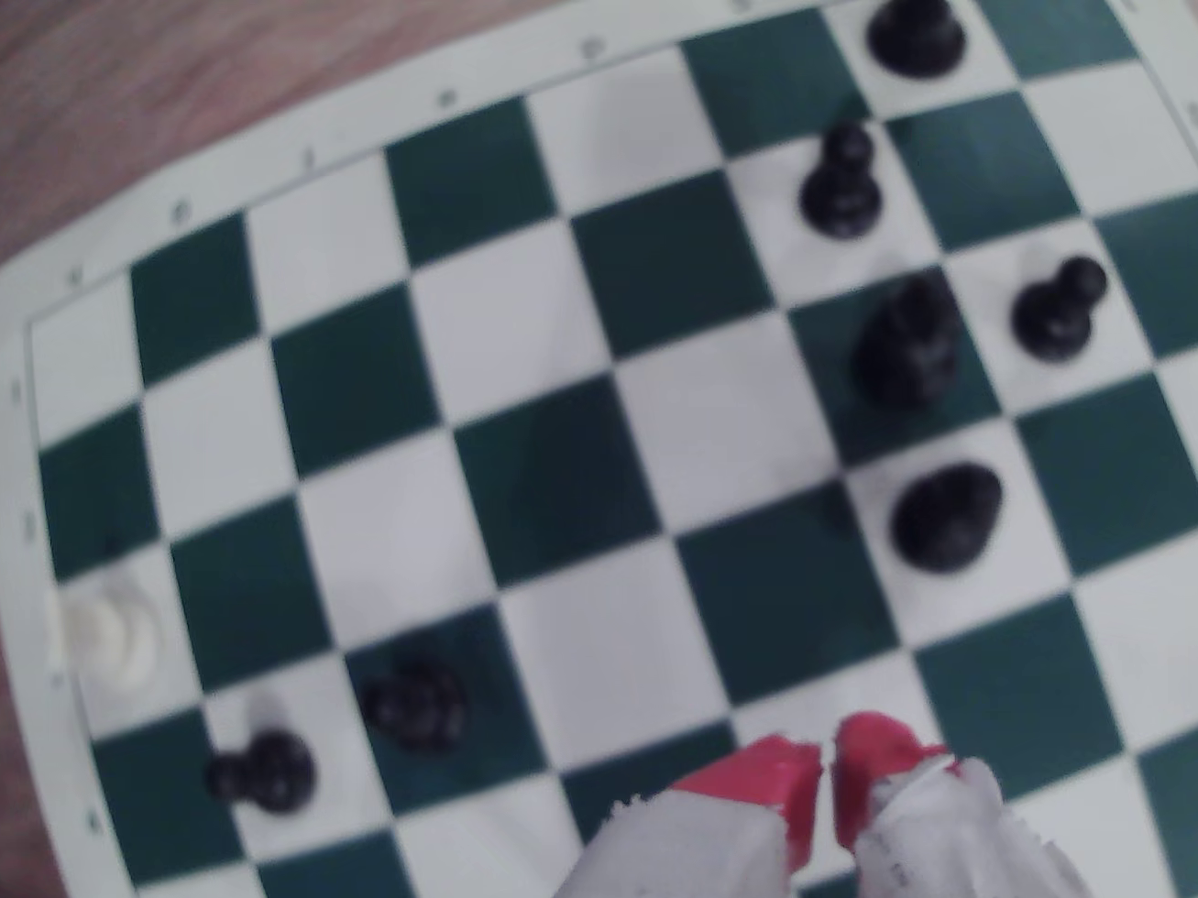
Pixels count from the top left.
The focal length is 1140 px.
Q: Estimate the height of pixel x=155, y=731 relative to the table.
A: It's 0.0 centimetres up.
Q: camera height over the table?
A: It's 22.4 centimetres up.
